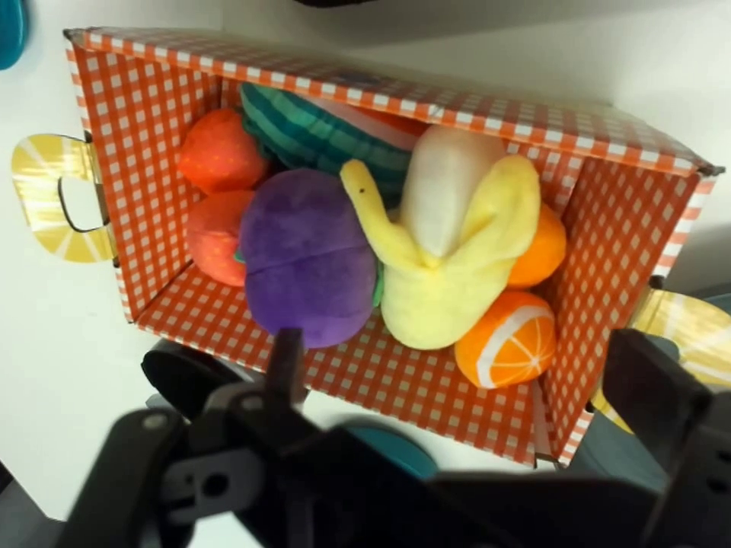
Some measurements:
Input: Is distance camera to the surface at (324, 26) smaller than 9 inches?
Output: No.
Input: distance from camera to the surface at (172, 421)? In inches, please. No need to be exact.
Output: 4 inches.
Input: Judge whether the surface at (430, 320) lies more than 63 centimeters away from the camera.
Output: No.
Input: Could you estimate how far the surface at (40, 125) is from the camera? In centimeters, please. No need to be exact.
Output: 41 centimeters.
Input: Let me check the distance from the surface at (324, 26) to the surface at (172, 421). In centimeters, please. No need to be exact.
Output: 25 centimeters.
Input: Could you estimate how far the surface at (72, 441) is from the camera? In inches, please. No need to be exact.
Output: 28 inches.
